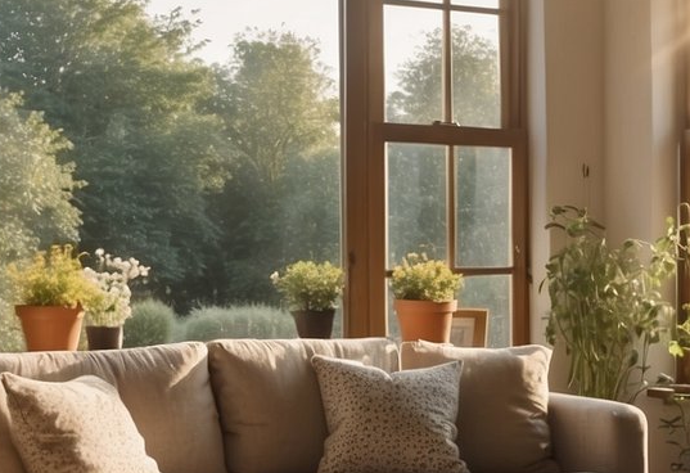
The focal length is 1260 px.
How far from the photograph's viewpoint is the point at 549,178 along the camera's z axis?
5.17m

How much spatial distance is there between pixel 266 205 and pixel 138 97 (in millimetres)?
620

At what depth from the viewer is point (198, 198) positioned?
4.71 m

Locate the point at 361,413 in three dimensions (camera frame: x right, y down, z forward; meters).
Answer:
(0.05, 0.55, 3.90)

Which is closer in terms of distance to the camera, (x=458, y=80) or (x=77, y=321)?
(x=77, y=321)

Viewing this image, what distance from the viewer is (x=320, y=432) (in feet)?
13.2

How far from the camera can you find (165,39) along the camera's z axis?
15.4ft

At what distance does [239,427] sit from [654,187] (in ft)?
6.76

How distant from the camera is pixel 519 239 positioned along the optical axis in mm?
5242

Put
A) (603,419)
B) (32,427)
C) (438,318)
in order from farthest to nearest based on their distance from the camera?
(438,318)
(603,419)
(32,427)

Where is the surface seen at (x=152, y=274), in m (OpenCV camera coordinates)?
(-0.70, 0.14, 4.62)

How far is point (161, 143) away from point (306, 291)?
76 centimetres

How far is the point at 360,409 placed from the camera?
154 inches

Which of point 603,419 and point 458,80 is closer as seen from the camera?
point 603,419

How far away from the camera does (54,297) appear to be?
4173mm

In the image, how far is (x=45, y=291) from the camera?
164 inches

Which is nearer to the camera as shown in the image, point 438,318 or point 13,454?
point 13,454

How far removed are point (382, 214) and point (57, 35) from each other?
54.6 inches

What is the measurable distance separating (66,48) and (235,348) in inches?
50.8

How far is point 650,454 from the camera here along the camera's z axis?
4896 millimetres

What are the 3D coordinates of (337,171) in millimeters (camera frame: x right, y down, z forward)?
(-29, -250, 4965)

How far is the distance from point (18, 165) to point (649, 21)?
8.24 ft

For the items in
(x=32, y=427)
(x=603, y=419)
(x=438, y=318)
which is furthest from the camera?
(x=438, y=318)
